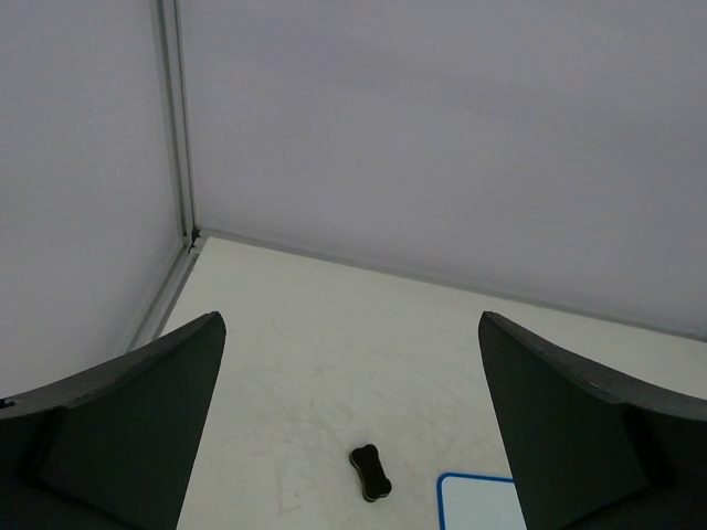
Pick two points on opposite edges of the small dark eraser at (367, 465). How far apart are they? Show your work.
Physical size ≈ 6.8 cm
Edges: (361, 448), (380, 497)
Apparent size = √((380 - 361)² + (497 - 448)²) = 53 px
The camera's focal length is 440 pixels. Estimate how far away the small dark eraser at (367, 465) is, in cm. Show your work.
Distance = focal length × physical size / apparent size = 440 × 6.8 / 53 = 56.5 cm
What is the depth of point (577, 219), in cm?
77.2
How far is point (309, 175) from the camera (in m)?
0.760
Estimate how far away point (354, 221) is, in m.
0.823
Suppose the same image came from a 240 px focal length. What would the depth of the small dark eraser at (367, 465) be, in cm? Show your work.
Distance = focal length × physical size / apparent size = 240 × 6.8 / 53 = 30.8 cm
